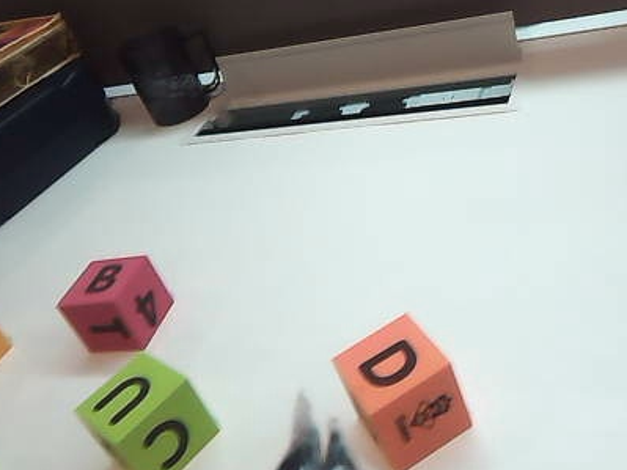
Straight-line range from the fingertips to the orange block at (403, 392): 0.280 meters.
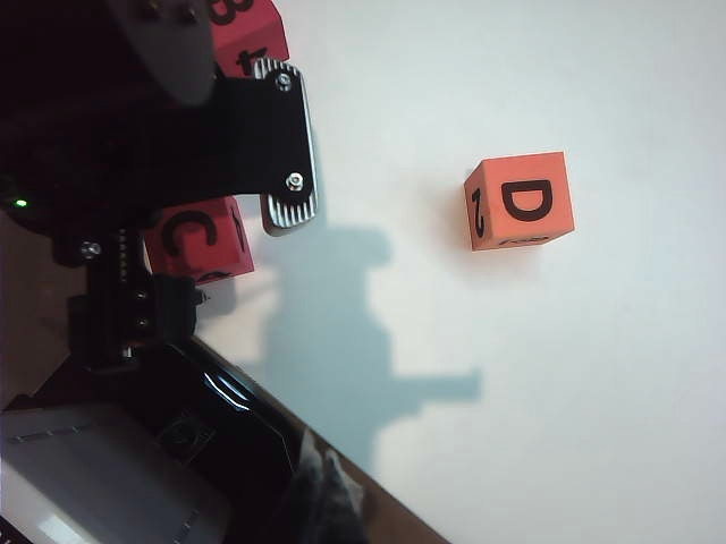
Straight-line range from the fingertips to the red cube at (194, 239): 0.236 meters.
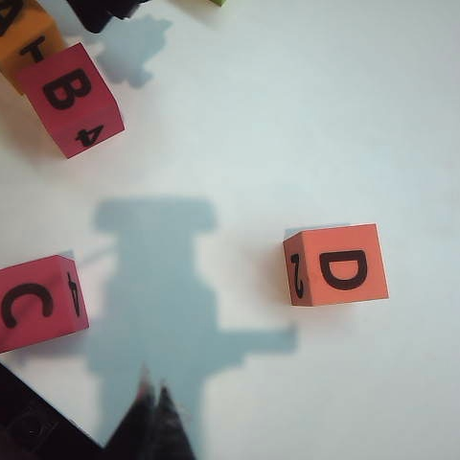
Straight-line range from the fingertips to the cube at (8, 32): 0.294 meters.
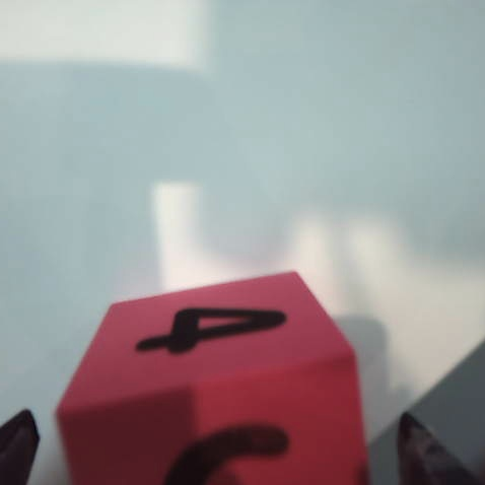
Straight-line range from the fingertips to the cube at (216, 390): 0.022 meters.
